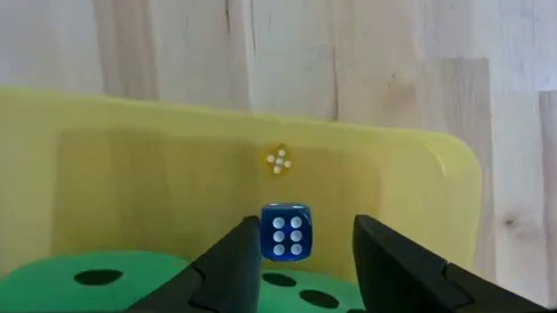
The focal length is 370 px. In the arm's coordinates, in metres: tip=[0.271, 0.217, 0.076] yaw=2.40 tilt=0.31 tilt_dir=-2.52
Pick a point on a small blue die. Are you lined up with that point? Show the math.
Small blue die: pixel (284, 232)
Going straight down, the gripper lands at: (307, 224)
Gap right in the image ~ -0.008 m
Gap up in the image ~ -0.002 m
Image right, in the arm's axes = (cos(yaw), sin(yaw)) = (cos(2.40), sin(2.40)) = (-0.737, 0.675)
Image up, in the arm's axes = (-sin(yaw), cos(yaw)) = (-0.675, -0.737)
Move = gap right * image right + gap up * image up = -0.008 * (-0.737, 0.675) + (-0.002) * (-0.675, -0.737) = (0.007, -0.004) m
New position = tip + move = (0.271, 0.217) + (0.007, -0.004) = (0.278, 0.213) m
Length of the move = sqrt(0.007**2 + (-0.004)**2) = 0.008 m
Lined up (within 0.02 m)? 0.008 < 0.02, so yes
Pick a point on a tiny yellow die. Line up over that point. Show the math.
Tiny yellow die: pixel (279, 161)
Going straight down, the gripper lands at: (307, 224)
Gap right in the image ~ -0.006 m
Gap up in the image ~ 0.020 m
Image right, in the arm's axes = (cos(yaw), sin(yaw)) = (cos(2.40), sin(2.40)) = (-0.737, 0.675)
Image up, in the arm's axes = (-sin(yaw), cos(yaw)) = (-0.675, -0.737)
Move = gap right * image right + gap up * image up = -0.006 * (-0.737, 0.675) + 0.020 * (-0.675, -0.737) = (-0.009, -0.019) m
New position = tip + move = (0.271, 0.217) + (-0.009, -0.019) = (0.262, 0.198) m
Length of the move = sqrt((-0.009)**2 + (-0.019)**2) = 0.021 m
Lined up to begin with (within 0.02 m)? 0.021 >= 0.02, so no
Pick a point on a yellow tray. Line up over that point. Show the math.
Yellow tray: pixel (204, 155)
Going straight down, the gripper lands at: (307, 224)
Gap right in the image ~ -0.044 m
Gap up in the image ~ 0.023 m
Image right, in the arm's axes = (cos(yaw), sin(yaw)) = (cos(2.40), sin(2.40)) = (-0.737, 0.675)
Image up, in the arm's axes = (-sin(yaw), cos(yaw)) = (-0.675, -0.737)
Move = gap right * image right + gap up * image up = -0.044 * (-0.737, 0.675) + 0.023 * (-0.675, -0.737) = (0.017, -0.047) m
New position = tip + move = (0.271, 0.217) + (0.017, -0.047) = (0.288, 0.170) m
Length of the move = sqrt(0.017**2 + (-0.047)**2) = 0.050 m
Lined up to begin with (within 0.02 m)? 0.050 >= 0.02, so no
